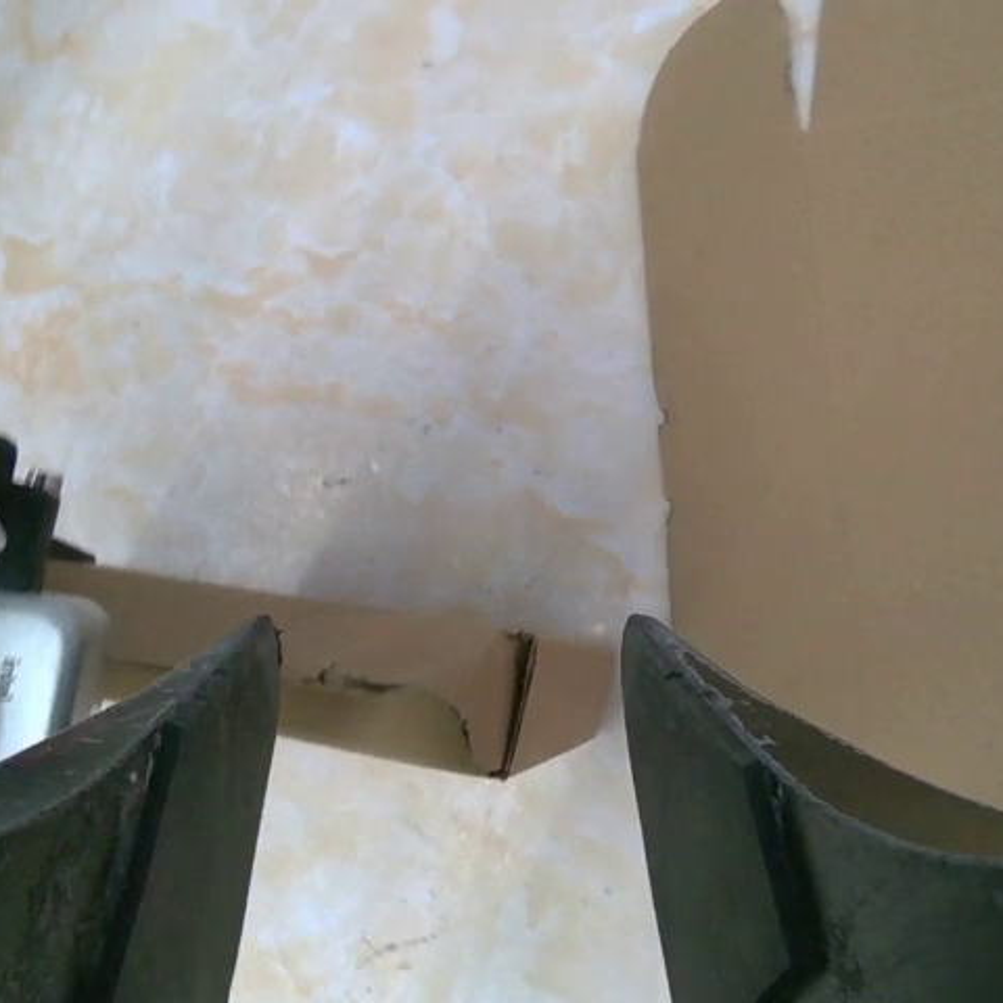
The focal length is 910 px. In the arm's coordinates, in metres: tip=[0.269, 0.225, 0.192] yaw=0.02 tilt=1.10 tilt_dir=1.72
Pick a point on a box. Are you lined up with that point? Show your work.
Box: pixel (439, 690)
Going straight down, the gripper lands at: (512, 649)
Gap right in the picture ≈ -0.010 m
Gap up in the picture ≈ -0.009 m
Picture right, in the arm's axes = (cos(yaw), sin(yaw)) = (cos(0.02), sin(0.02)) = (1.000, 0.020)
Picture up, in the arm's axes = (-sin(yaw), cos(yaw)) = (-0.020, 1.000)
Move = gap right × picture right + gap up × picture up = -0.010 × (1.000, 0.020) + (-0.009) × (-0.020, 1.000) = (-0.010, -0.009) m
New position = tip + move = (0.269, 0.225) + (-0.010, -0.009) = (0.259, 0.216) m
Length of the move = √((-0.010)² + (-0.009)²) = 0.013 m
Lined up (within 0.02 m)? 0.013 < 0.02, so yes
